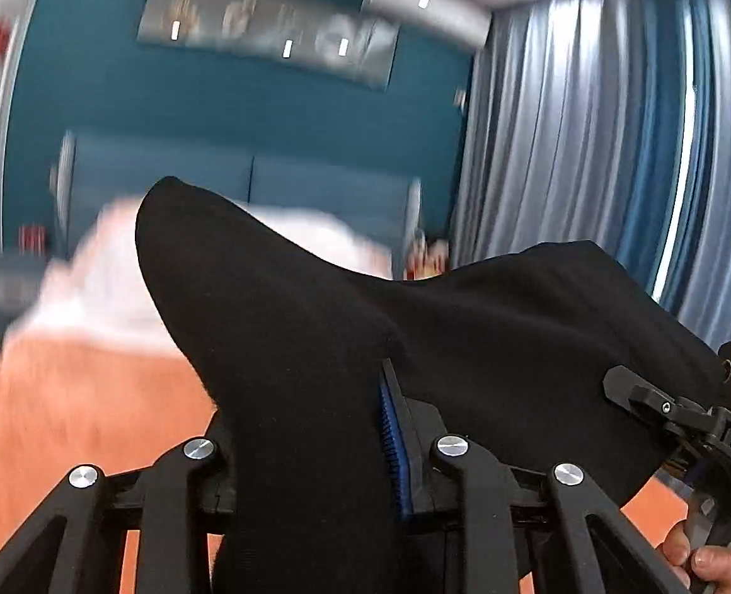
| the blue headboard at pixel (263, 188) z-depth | 1.81 metres. |
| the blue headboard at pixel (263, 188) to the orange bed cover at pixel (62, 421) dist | 1.47 metres. |
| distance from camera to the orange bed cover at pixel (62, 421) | 0.59 metres. |
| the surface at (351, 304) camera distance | 0.14 metres. |
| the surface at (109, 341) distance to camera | 0.92 metres. |
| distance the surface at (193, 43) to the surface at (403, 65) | 1.25 metres. |
